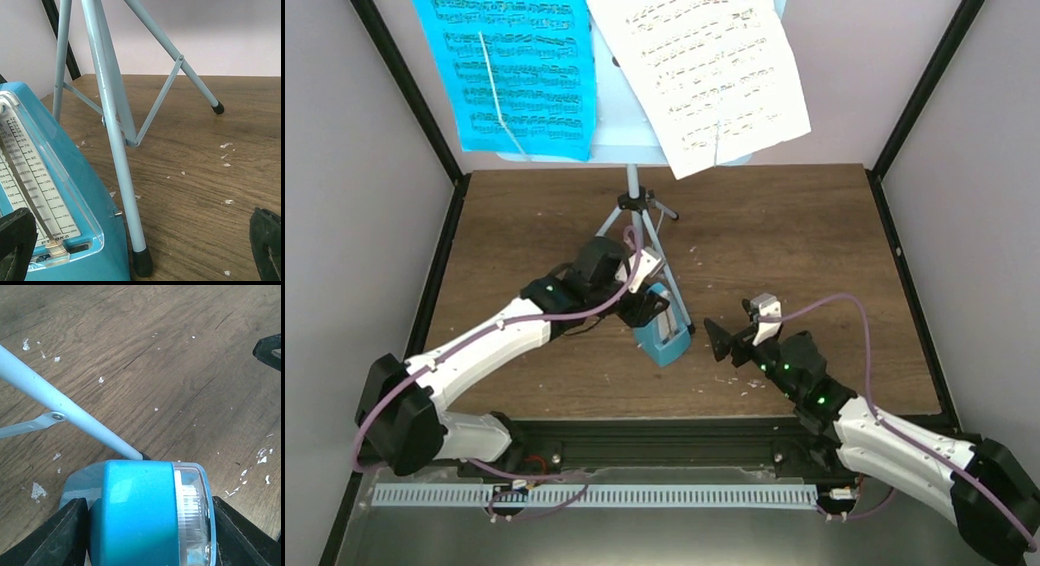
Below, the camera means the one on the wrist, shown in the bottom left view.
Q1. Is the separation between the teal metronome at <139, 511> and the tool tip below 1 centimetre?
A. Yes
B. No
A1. B

